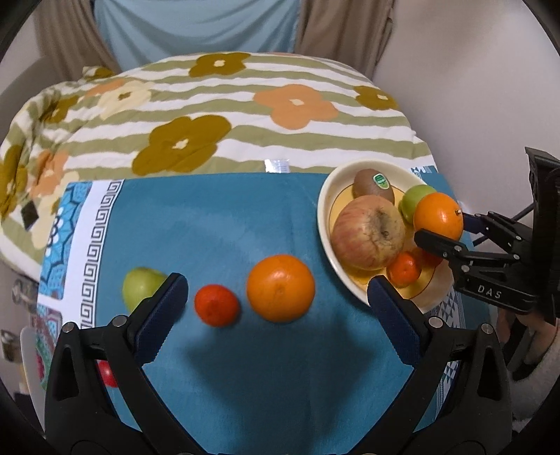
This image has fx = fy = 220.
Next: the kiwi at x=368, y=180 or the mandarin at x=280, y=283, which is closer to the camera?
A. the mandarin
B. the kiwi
A.
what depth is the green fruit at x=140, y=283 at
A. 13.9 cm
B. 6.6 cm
A.
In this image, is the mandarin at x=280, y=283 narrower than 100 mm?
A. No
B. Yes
B.
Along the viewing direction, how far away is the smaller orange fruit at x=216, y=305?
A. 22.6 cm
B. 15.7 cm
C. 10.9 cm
B.
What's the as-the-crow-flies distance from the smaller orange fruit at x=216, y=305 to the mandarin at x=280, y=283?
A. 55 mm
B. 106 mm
A.
